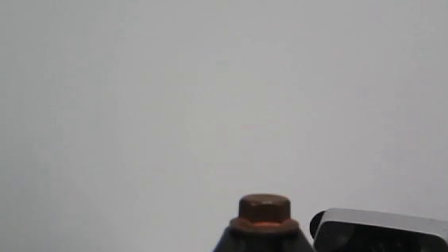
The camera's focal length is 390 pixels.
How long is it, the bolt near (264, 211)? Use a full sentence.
In real life, the bolt near (264, 211) is about 1.4 cm long.

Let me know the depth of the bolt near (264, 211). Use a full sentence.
The camera's distance to the bolt near (264, 211) comes out to 10.7 cm.

